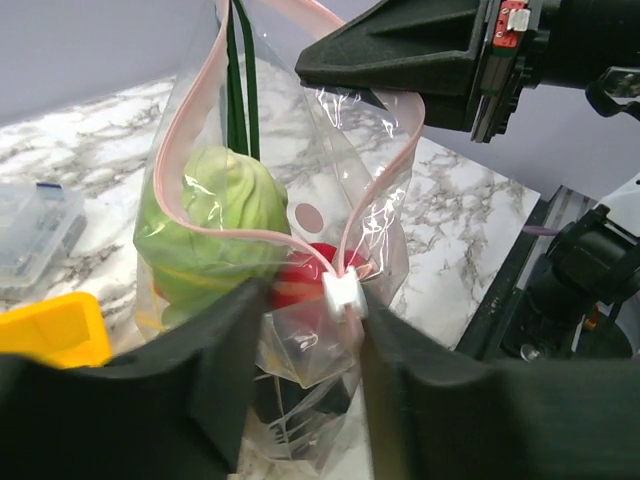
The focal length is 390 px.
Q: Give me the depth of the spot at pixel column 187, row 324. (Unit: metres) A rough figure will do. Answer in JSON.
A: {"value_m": 0.10}
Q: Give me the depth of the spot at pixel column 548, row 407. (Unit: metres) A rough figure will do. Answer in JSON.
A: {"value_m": 0.03}
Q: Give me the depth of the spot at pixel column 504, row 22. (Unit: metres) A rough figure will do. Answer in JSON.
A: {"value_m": 0.14}
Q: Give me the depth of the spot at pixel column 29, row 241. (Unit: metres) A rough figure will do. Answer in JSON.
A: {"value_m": 0.42}
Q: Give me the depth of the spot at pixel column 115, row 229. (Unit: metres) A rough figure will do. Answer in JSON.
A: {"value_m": 0.48}
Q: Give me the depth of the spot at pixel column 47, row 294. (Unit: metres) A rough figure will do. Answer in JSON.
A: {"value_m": 0.41}
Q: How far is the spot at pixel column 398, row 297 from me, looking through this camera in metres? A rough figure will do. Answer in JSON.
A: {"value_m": 0.48}
